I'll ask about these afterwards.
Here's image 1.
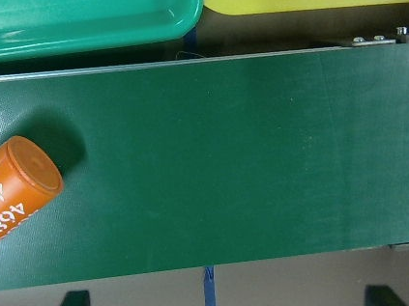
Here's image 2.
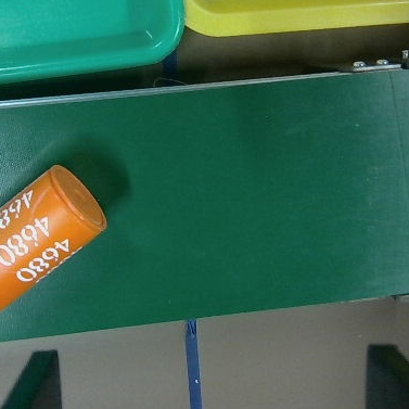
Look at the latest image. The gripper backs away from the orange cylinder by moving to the right.
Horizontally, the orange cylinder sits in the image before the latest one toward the left.
